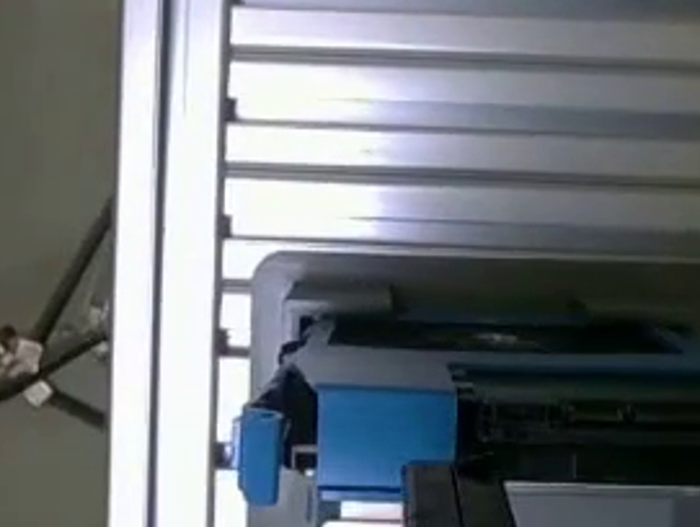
the disk located at x=618, y=422 distance from viewpoint:
21 cm.
the spot at x=411, y=45 → the disk located at x=618, y=422 length:
18 cm.
camera-nearest of the spot at x=122, y=19 and the spot at x=688, y=437:
The spot at x=688, y=437.
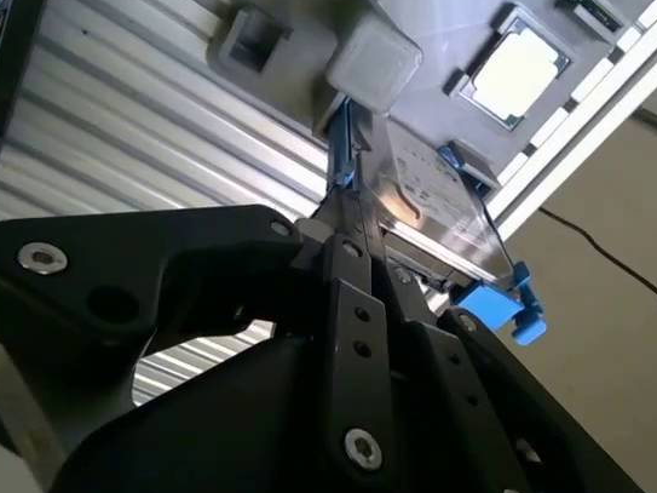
the disk located at x=436, y=206 distance from viewpoint:
25 cm.
the disk located at x=436, y=206 → the spot at x=168, y=445 length:
21 cm.
camera-nearest of the spot at x=517, y=284 and the spot at x=168, y=445:
The spot at x=168, y=445.
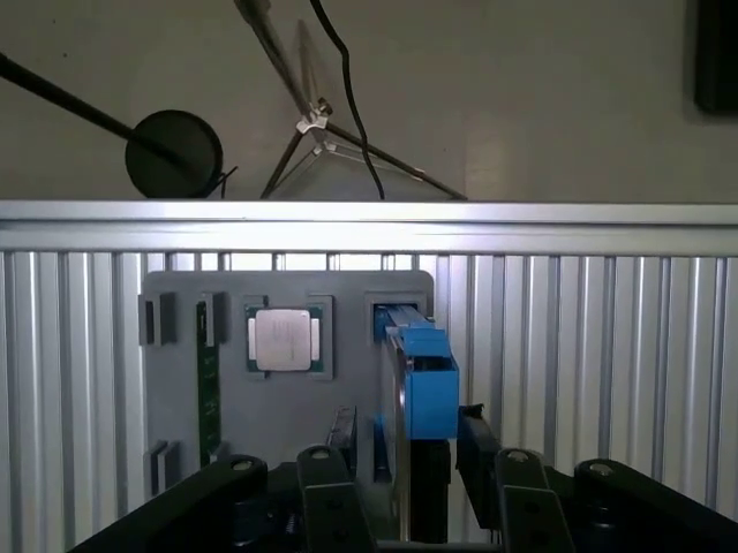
the spot at x=603, y=166 distance from viewpoint:
114 cm.
the blue-framed silver rectangular disk located at x=424, y=376 → the grey plastic tray located at x=290, y=288 length:
19 cm.
camera-nearest of the grey plastic tray located at x=290, y=288 and the blue-framed silver rectangular disk located at x=424, y=376:
The blue-framed silver rectangular disk.
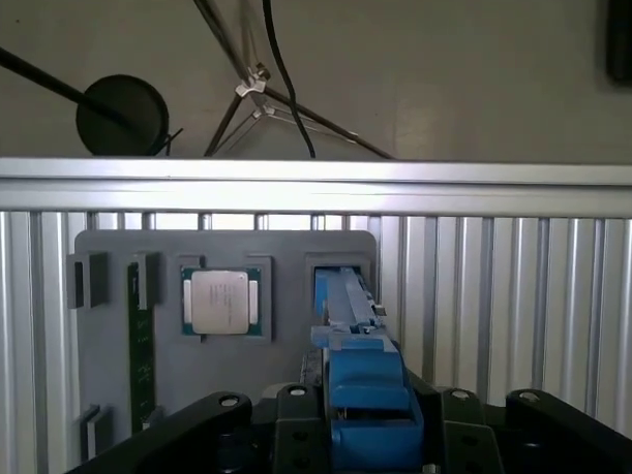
the disk located at x=350, y=326 distance from viewpoint:
15 cm.
the spot at x=458, y=314 → the spot at x=2, y=13 length:
139 cm.
camera-nearest of the spot at x=627, y=123 and the small square silver chip located at x=220, y=302:
The small square silver chip located at x=220, y=302.
